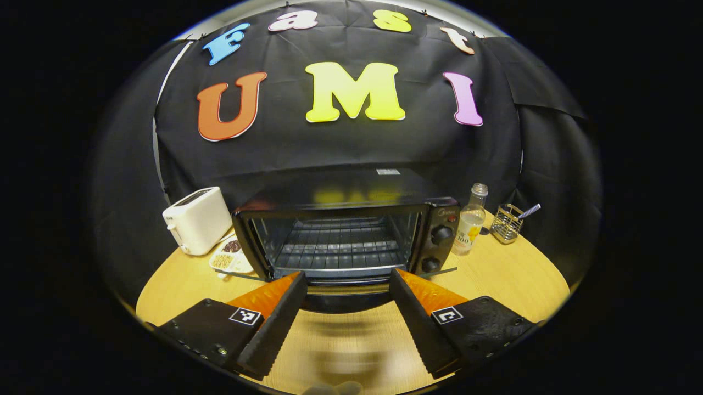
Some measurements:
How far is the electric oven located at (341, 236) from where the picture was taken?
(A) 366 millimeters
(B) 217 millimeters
A
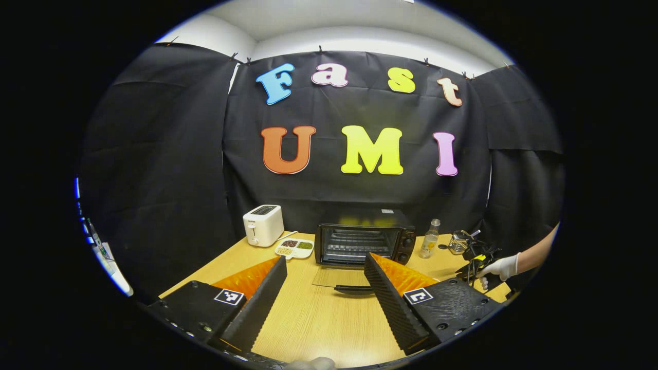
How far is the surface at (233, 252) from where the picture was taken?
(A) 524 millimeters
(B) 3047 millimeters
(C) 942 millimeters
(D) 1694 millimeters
A
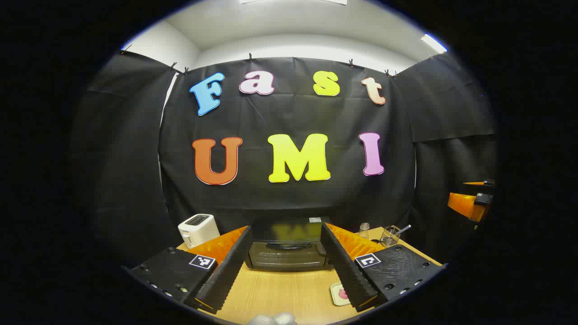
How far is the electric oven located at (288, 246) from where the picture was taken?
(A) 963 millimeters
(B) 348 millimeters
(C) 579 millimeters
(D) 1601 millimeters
B
